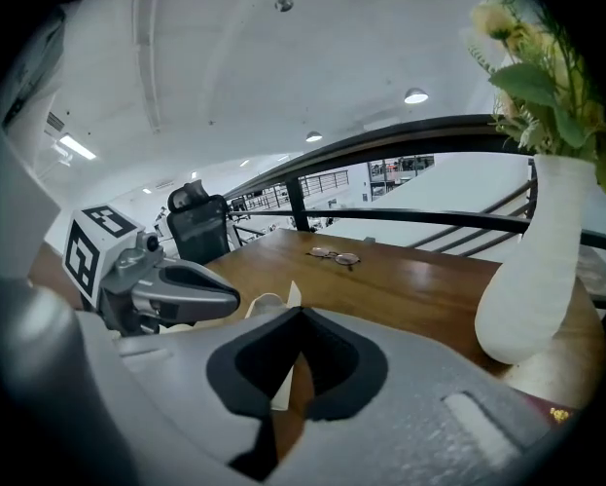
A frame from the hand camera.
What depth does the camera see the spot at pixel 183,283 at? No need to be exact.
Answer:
Roughly 12cm from the viewpoint.
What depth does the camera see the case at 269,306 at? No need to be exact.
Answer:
Roughly 24cm from the viewpoint.
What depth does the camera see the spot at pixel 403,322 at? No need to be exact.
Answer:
Roughly 16cm from the viewpoint.
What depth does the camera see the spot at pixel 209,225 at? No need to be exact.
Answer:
Roughly 91cm from the viewpoint.
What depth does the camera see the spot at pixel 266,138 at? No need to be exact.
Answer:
Roughly 380cm from the viewpoint.
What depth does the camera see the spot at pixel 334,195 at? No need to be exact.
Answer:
Roughly 610cm from the viewpoint.
